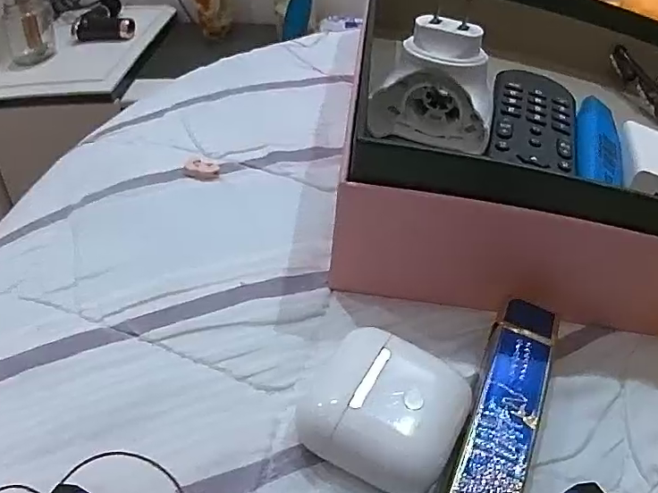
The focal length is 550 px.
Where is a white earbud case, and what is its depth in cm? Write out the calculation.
Location: (381, 408)
Endpoints: (314, 374), (452, 447)
Span in pixels = √((452 - 314)² + (447 - 374)²) = 156 px
Physical span ≈ 4.1 cm
Distance = focal length · physical span / span in pixels = 550 · 4.1 / 156 = 14.5 cm
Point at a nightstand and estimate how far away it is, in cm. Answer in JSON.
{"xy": [68, 91], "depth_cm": 78.6}
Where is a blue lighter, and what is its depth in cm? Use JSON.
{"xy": [501, 413], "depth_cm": 14.6}
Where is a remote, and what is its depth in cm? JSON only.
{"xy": [533, 122], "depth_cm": 23.0}
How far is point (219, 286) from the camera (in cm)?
18.1
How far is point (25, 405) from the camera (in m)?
0.147
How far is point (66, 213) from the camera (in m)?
0.199
